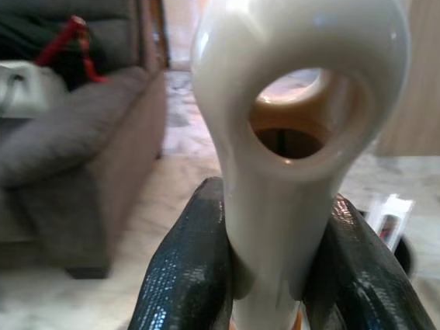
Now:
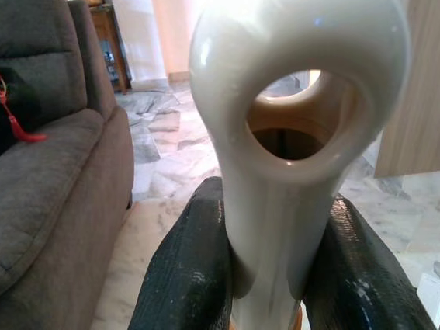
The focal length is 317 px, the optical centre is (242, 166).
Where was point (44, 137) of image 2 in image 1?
[106, 80]
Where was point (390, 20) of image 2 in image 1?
on the gripper
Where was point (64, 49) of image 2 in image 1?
[126, 17]
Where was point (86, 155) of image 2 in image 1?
[134, 97]
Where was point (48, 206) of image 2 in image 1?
[108, 121]
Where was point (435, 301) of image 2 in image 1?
[380, 216]
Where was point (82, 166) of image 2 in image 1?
[131, 104]
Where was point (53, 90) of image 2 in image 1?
[115, 47]
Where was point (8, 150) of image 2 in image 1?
[80, 86]
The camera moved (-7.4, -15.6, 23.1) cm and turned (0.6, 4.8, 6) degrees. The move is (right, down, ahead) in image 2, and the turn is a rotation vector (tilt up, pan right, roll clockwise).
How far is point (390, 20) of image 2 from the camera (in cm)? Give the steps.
In image 1: it moves with the camera, so can't triangulate
Depth by eye: about 5.8 cm
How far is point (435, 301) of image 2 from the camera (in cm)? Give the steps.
In image 1: (380, 216)
Lens distortion: small
Without the rotation = (380, 216) rotated by (-0.6, -4.8, -6) degrees = (354, 205)
Disparity in y = 205 - 301 = -96 px
Pixels from centre = 205 - 166 = 39 px
Depth = (focal length * move down - pixels from centre * move ahead) / disparity = (317 * (-15.6) - 39 * 23.1) / (-96) = (-4945.2 - 900.9) / (-96) = -5846.1 / (-96) = 60.9 cm
